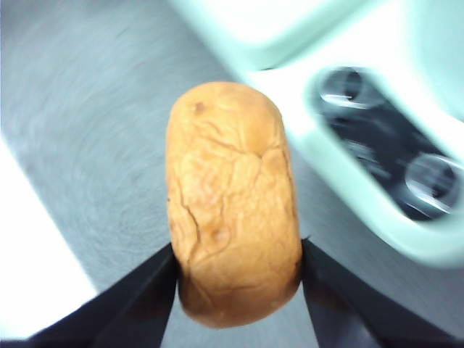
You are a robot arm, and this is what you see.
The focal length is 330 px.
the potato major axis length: 8.0 centimeters
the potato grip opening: 4.1 centimeters
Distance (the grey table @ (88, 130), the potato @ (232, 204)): 26.5 centimeters
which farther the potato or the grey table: the grey table
